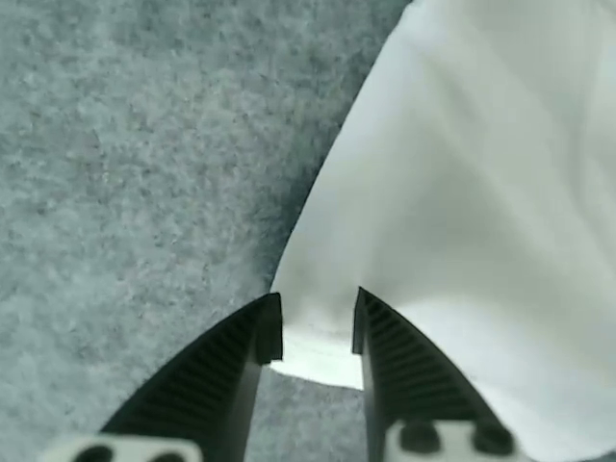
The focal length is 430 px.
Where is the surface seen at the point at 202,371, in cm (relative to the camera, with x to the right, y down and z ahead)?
(-2.3, 3.1, 9.6)

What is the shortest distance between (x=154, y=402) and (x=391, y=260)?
0.068 metres

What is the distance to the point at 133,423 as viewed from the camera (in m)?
0.081

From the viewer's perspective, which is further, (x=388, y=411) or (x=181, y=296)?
(x=181, y=296)

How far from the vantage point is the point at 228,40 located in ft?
0.353

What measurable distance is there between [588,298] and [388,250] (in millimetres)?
59

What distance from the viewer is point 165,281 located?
12.9 centimetres

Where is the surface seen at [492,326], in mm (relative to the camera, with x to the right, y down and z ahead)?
(54, 27, 126)

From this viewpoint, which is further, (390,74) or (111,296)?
(111,296)

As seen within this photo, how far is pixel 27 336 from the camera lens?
0.445 feet

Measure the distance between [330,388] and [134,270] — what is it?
0.071 metres

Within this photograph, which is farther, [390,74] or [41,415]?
[41,415]

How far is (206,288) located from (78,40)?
73mm

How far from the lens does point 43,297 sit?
131 mm

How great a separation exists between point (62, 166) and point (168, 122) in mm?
33

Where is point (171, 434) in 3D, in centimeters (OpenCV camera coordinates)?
(-2.5, 3.7, 8.0)

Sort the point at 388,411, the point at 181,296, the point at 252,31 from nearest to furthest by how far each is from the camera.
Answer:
the point at 388,411
the point at 252,31
the point at 181,296

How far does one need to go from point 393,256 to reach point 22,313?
113 millimetres

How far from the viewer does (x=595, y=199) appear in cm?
11.9

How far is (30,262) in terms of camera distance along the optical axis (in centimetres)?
12.8

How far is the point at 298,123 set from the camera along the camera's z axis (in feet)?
0.372

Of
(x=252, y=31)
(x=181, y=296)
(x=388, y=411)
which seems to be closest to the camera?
(x=388, y=411)

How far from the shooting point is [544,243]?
121 millimetres
